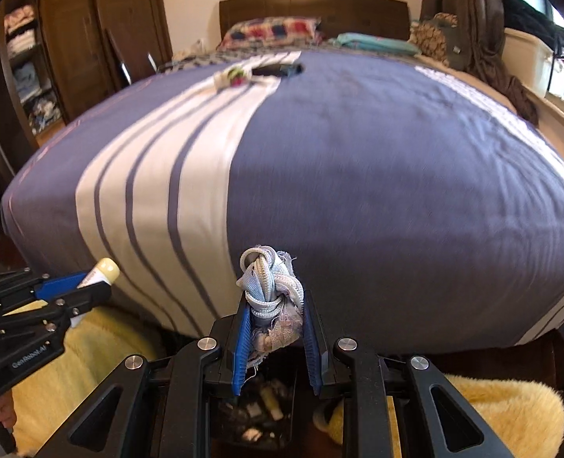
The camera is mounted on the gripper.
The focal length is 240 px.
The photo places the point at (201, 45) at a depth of 62 in.
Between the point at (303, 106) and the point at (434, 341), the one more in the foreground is the point at (434, 341).
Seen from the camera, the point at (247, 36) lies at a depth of 48 in.
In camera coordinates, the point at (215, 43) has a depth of 61 in.
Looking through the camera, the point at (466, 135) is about 8 in away.
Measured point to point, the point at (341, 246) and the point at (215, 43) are 87 in apart.
